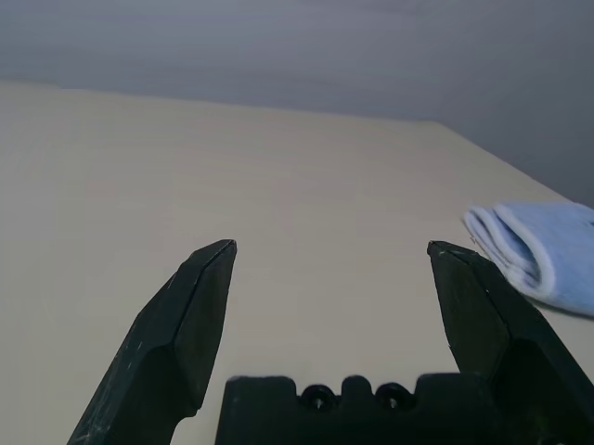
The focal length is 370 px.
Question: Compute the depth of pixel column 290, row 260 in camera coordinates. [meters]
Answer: 0.299 m

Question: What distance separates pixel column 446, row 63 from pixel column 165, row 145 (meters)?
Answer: 0.593 m

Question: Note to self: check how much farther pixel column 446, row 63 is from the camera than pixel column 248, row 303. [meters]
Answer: 0.512 m

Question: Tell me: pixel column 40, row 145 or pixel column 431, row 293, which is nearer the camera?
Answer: pixel column 431, row 293

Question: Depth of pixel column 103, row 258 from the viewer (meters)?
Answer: 0.272 m

